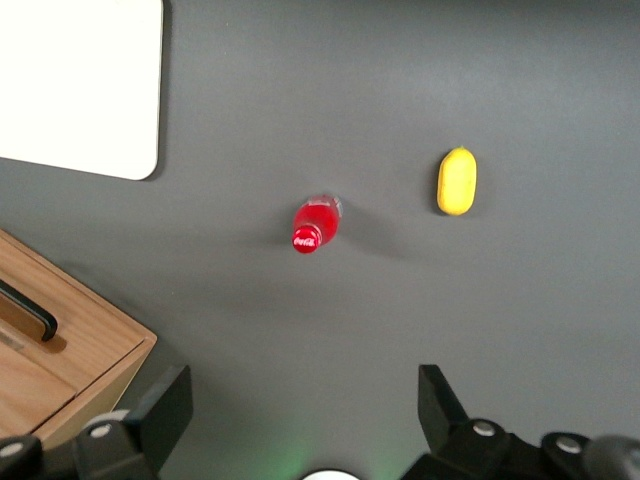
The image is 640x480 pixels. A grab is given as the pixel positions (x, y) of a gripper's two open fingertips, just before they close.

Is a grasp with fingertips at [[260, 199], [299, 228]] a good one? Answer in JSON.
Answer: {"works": false, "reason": "finger_hits_object"}

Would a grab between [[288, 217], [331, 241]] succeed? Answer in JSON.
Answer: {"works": true}

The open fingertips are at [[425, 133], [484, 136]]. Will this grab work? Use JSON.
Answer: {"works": false, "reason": "misses"}

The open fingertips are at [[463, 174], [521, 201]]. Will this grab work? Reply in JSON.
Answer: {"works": false, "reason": "finger_hits_object"}

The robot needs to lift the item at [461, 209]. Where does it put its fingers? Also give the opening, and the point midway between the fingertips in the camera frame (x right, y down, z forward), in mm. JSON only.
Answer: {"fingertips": [[429, 180], [478, 180]], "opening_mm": 63, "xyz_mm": [170, -79, 507]}

